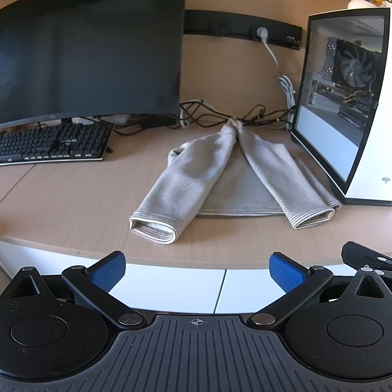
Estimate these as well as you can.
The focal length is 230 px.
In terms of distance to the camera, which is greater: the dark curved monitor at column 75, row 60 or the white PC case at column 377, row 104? the dark curved monitor
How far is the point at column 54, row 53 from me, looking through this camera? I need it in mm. roughly 391 millimeters
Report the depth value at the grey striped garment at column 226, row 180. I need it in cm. roughly 42.1 centimeters
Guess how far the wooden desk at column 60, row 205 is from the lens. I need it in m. roughly 0.347 meters
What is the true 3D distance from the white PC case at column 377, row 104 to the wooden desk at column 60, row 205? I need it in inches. roughly 22.9 inches
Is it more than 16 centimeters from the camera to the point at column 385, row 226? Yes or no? yes
